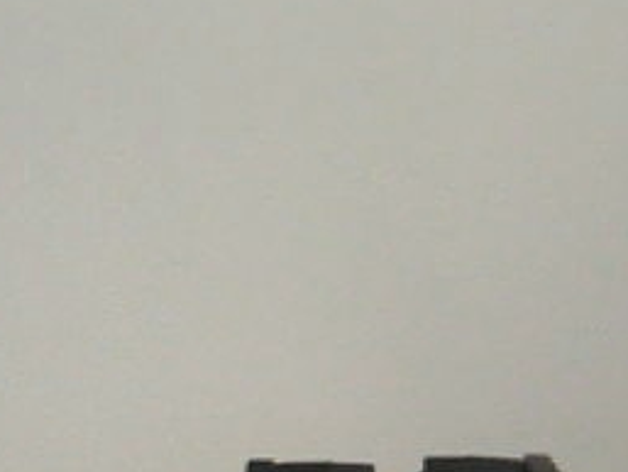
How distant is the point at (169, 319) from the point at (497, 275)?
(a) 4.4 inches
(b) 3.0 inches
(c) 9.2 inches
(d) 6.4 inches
(c) 9.2 inches
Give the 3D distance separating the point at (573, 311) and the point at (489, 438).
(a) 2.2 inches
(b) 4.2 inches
(b) 4.2 inches
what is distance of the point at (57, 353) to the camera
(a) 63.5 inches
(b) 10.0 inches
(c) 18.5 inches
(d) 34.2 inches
(d) 34.2 inches
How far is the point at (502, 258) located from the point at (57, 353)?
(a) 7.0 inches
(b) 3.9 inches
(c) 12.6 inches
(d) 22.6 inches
(c) 12.6 inches
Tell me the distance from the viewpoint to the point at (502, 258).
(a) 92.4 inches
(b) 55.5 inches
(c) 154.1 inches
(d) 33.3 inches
(d) 33.3 inches
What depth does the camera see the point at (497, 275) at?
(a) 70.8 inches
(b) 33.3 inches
(b) 33.3 inches
